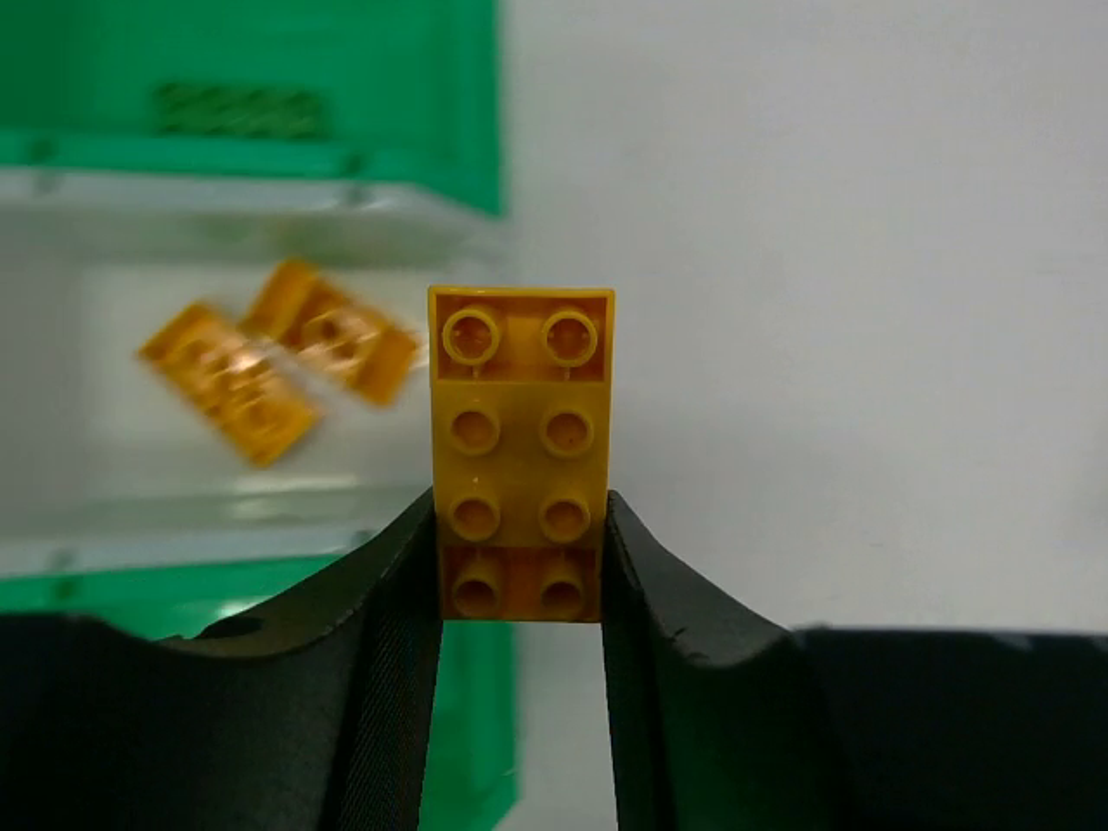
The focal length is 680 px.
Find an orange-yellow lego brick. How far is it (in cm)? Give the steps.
Location: (521, 355)
Opposite edges: (433, 453), (606, 455)
Apparent size = √((606 - 433)² + (455 - 453)²) = 173 px
Real size ≈ 2.9 cm
Depth = focal length × real size / apparent size = 680 × 2.9 / 173 = 11.4 cm
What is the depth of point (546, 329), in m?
0.103
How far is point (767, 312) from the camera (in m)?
0.333
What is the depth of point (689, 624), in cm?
7.8
